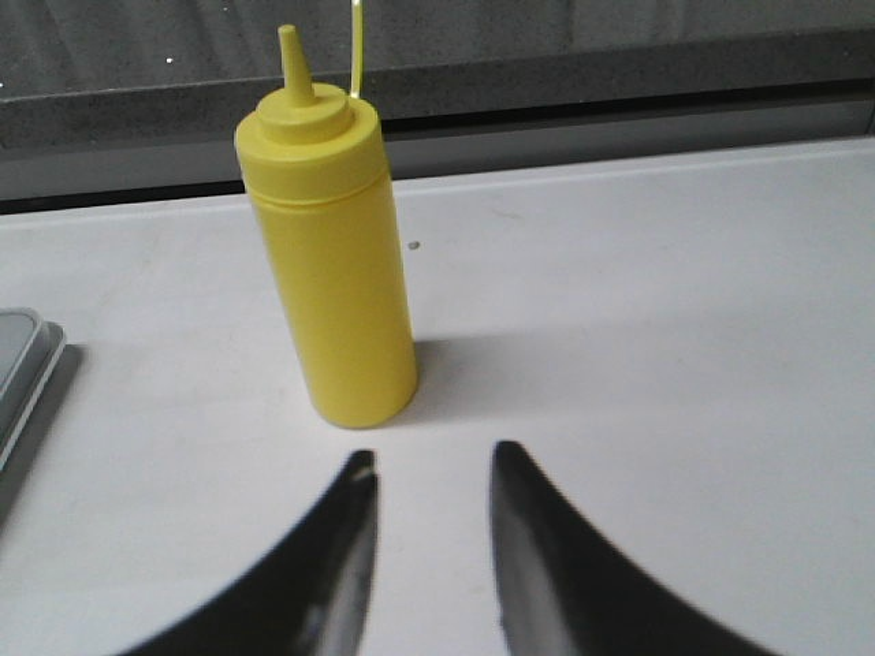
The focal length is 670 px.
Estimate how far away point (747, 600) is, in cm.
28.3
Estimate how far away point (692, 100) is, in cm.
52.6
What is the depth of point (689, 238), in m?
0.466
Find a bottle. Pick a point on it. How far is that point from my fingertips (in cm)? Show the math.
Where the fingertips would meet: at (450, 497), depth ≈ 11.7 cm
Bottle: at (311, 153), depth ≈ 26.0 cm
Forward = object depth - fingertip depth = 26.0 - 11.7 = 14.3 cm
Right of the fingertips ≈ -5.0 cm
Down from the fingertips ≈ -9.3 cm
Distance = sqrt(forward^2 + right^2 + down^2) = sqrt(14.3^2 + (-5.0)^2 + (-9.3)^2) = 17.8 cm
